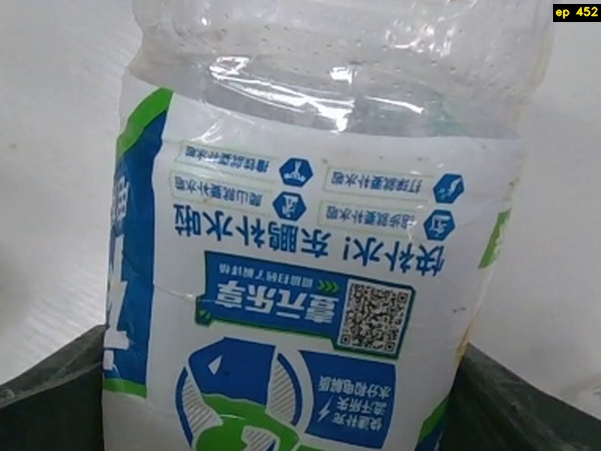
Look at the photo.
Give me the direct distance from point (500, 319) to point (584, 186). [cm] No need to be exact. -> Best guess: 6 cm.
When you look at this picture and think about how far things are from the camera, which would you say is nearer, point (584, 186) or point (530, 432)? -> Point (530, 432).
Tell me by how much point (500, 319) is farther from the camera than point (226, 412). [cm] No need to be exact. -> Roughly 18 cm farther from the camera.
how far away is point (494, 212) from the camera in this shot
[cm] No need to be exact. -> I'd say 10 cm.
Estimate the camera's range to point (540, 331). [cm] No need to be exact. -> I'd say 28 cm.
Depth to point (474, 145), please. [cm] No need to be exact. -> 9 cm.
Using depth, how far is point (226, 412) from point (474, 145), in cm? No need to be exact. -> I get 5 cm.
